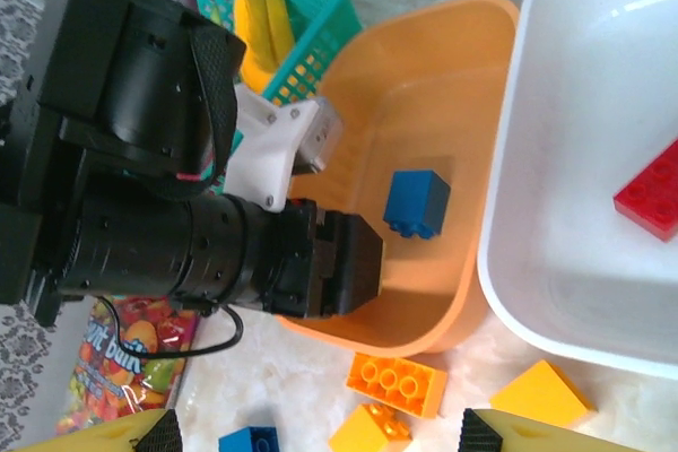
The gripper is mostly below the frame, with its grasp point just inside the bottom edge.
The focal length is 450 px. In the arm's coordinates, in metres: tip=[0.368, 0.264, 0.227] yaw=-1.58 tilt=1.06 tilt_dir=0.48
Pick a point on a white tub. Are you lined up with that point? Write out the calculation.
White tub: pixel (567, 214)
Spot straight below the gripper: (568, 449)
Error right in the picture ≈ 0.031 m
Error up in the picture ≈ 0.133 m
Picture right, in the arm's axes = (cos(yaw), sin(yaw)) = (cos(-1.58), sin(-1.58)) = (-0.009, -1.000)
Picture up, in the arm's axes = (-sin(yaw), cos(yaw)) = (1.000, -0.009)
Move = error right × picture right + error up × picture up = 0.031 × (-0.009, -1.000) + 0.133 × (1.000, -0.009) = (0.133, -0.032) m
Goal = tip + move = (0.368, 0.264) + (0.133, -0.032) = (0.501, 0.232) m
Length of the move = √(0.133² + (-0.032)²) = 0.137 m
Lined up (within 0.02 m)? 0.137 ≥ 0.02, so no
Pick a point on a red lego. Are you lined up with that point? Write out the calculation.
Red lego: pixel (651, 197)
Spot straight below the gripper: (568, 449)
Error right in the picture ≈ 0.072 m
Error up in the picture ≈ 0.121 m
Picture right, in the arm's axes = (cos(yaw), sin(yaw)) = (cos(-1.58), sin(-1.58)) = (-0.009, -1.000)
Picture up, in the arm's axes = (-sin(yaw), cos(yaw)) = (1.000, -0.009)
Move = error right × picture right + error up × picture up = 0.072 × (-0.009, -1.000) + 0.121 × (1.000, -0.009) = (0.120, -0.073) m
Goal = tip + move = (0.368, 0.264) + (0.120, -0.073) = (0.488, 0.191) m
Length of the move = √(0.120² + (-0.073)²) = 0.140 m
Lined up (within 0.02 m)? 0.140 ≥ 0.02, so no
